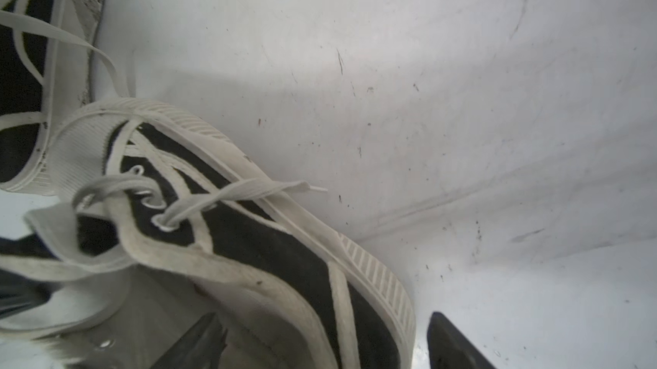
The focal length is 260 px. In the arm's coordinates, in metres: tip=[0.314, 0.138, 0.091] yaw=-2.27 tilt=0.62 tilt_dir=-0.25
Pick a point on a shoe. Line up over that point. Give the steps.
Shoe: pixel (26, 74)
Where the gripper would land: (359, 274)
Gap right in the image ≈ -0.248 m
Gap up in the image ≈ 0.133 m
Image right, in the arm's axes = (cos(yaw), sin(yaw)) = (cos(-2.27), sin(-2.27)) = (-0.644, -0.765)
Image up, in the arm's axes = (-sin(yaw), cos(yaw)) = (0.765, -0.644)
Move = gap right · image right + gap up · image up = -0.248 · (-0.644, -0.765) + 0.133 · (0.765, -0.644) = (0.261, 0.104) m
Target = tip + move = (0.314, 0.138) + (0.261, 0.104) = (0.575, 0.242) m
Distance to move = √(0.261² + 0.104²) = 0.281 m
Lined up before the move (within 0.02 m)? 0.281 ≥ 0.02, so no
